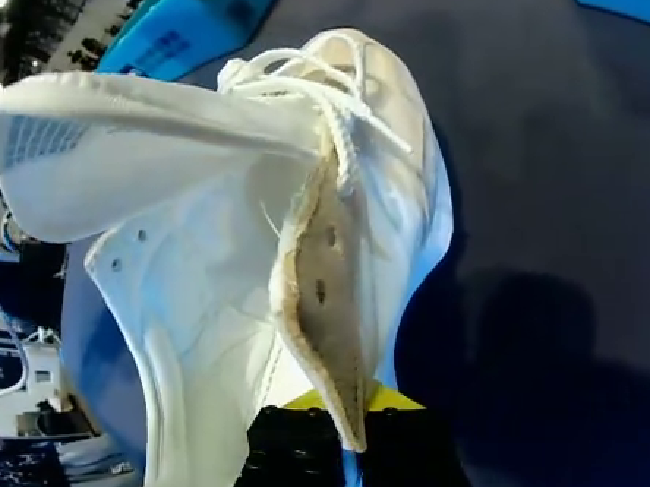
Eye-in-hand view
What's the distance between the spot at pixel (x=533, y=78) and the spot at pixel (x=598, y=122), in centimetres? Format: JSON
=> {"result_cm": 5.9}
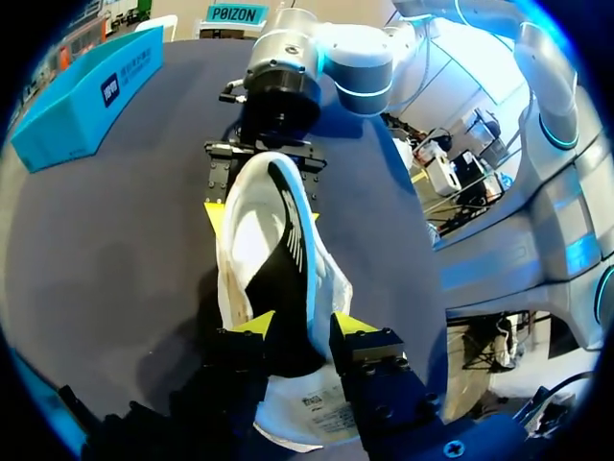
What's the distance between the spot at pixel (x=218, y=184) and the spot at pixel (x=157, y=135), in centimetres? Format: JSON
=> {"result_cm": 20.0}
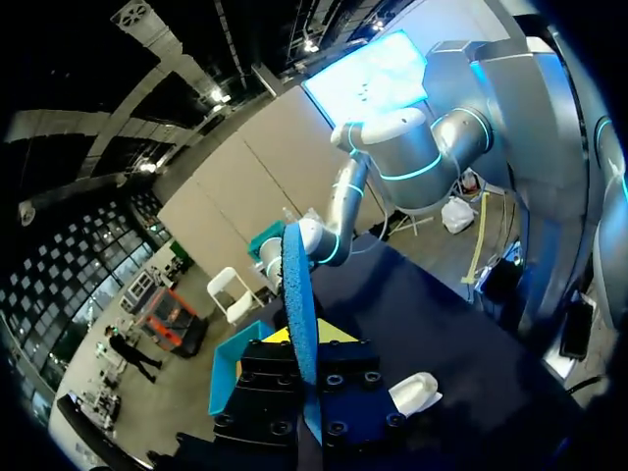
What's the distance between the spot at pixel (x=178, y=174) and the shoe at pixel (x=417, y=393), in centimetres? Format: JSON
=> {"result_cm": 783.8}
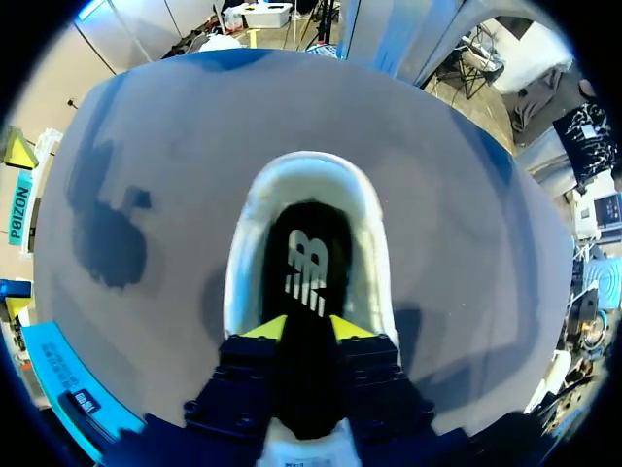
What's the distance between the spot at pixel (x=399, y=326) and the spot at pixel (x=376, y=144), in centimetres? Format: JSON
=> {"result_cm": 19.1}
